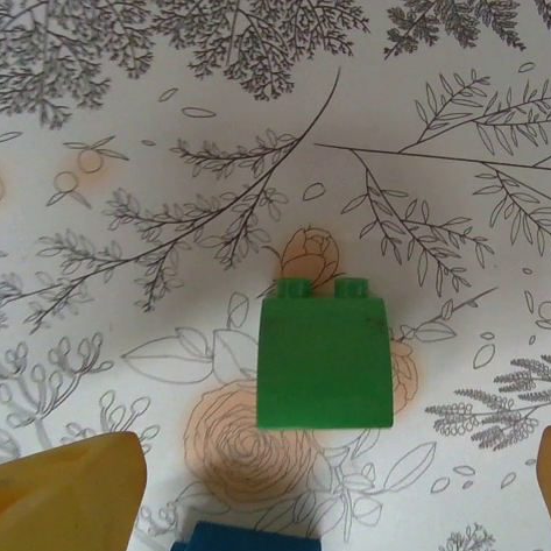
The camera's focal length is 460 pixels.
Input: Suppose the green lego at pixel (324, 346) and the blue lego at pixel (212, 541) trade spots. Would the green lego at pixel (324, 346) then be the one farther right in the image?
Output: No.
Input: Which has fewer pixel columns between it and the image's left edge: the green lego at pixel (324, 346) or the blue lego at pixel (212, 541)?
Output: The blue lego.
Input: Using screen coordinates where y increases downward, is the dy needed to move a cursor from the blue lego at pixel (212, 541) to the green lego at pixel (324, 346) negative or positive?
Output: Negative.
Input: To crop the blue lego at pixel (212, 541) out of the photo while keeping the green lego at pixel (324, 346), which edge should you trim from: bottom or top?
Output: Bottom.
